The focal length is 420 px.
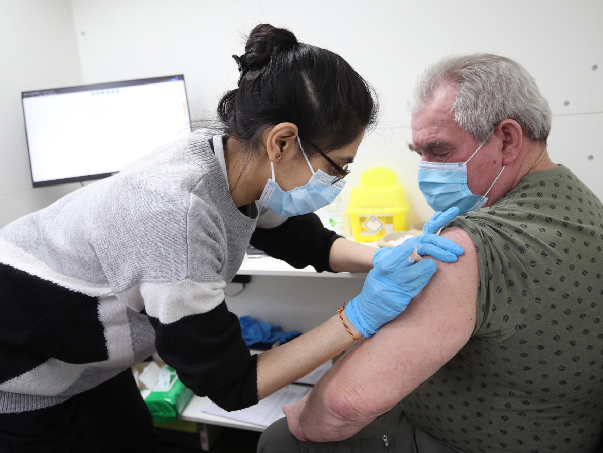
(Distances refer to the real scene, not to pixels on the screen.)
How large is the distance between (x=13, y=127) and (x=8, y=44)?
40cm

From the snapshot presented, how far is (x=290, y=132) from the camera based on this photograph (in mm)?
962

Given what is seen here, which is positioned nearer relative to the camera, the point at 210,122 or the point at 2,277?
the point at 2,277

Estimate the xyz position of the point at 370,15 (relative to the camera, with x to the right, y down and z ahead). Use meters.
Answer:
(0.32, -0.98, 1.96)

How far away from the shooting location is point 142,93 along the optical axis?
212 centimetres

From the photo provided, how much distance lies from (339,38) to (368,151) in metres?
0.56

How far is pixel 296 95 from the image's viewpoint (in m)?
0.94

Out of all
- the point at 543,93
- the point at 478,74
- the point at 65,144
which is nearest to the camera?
the point at 478,74

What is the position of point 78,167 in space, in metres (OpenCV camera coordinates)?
(-1.14, -0.30, 2.18)

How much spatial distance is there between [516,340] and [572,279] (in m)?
0.17

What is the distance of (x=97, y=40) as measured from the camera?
2.42 m

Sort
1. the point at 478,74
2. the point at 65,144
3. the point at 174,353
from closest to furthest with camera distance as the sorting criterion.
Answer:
the point at 174,353 < the point at 478,74 < the point at 65,144

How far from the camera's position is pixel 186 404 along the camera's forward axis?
214 cm

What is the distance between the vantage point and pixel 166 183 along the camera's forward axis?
883 mm

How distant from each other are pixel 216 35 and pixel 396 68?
0.95 m

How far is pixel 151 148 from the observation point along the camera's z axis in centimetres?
220

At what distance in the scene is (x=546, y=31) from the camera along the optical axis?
1.77 meters

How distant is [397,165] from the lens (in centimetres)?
209

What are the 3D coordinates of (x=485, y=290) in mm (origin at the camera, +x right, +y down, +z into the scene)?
(373, 129, 852)

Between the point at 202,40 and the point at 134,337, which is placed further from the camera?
the point at 202,40

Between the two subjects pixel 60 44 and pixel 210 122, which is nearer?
pixel 210 122

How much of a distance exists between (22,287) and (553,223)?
1155mm

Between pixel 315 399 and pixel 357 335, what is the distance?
21 centimetres
